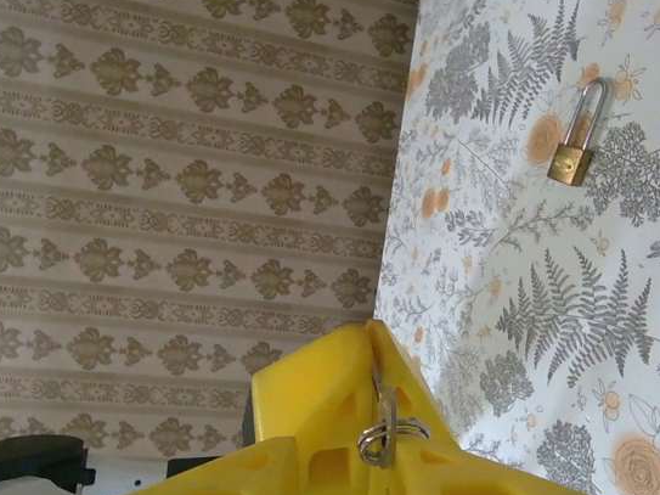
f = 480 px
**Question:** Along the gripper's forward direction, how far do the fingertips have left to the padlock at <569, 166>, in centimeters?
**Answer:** Around 26.7cm to go.

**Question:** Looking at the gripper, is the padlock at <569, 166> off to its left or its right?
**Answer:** right

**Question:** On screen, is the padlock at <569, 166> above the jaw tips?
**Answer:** Yes.

